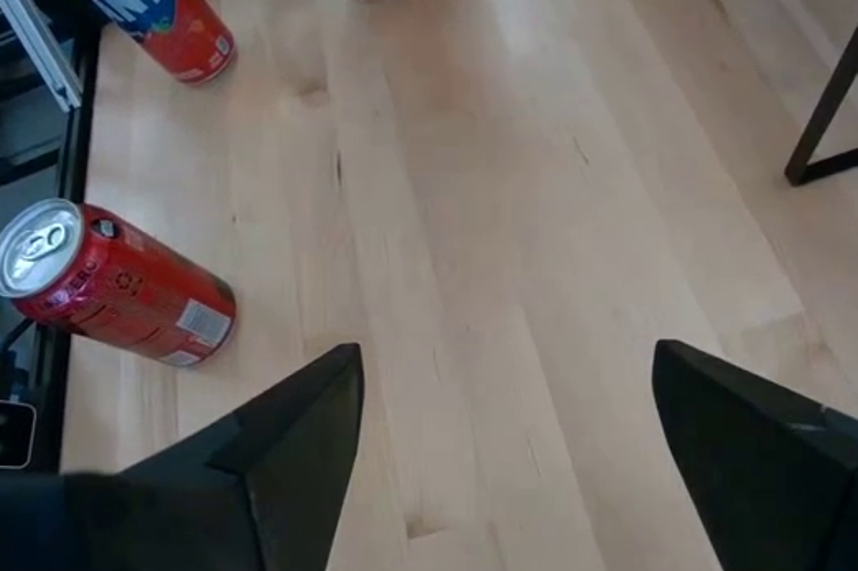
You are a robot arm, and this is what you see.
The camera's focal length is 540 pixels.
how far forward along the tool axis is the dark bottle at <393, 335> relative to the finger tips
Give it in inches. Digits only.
not in the image
